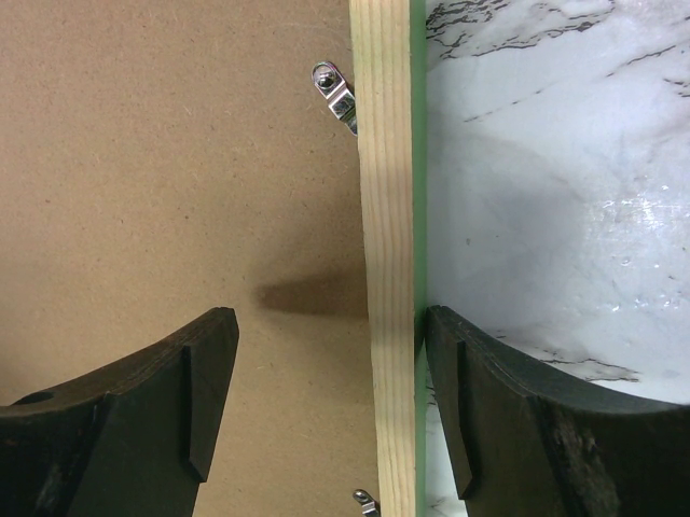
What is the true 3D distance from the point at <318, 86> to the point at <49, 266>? In the real scene, the point at <318, 86> and the point at <49, 266> are separated by 182mm, point to point.
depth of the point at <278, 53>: From the lens, the point at <278, 53> is about 131mm away.
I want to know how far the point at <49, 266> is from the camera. The range from the camera to the point at <49, 266> is 220mm.
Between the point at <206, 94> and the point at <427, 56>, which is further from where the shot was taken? Between the point at <427, 56> and the point at <206, 94>, the more distant from the lens is the point at <206, 94>.
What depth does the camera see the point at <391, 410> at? The point at <391, 410> sits 148mm from the camera.
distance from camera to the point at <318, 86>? The depth at the point at <318, 86> is 130mm.
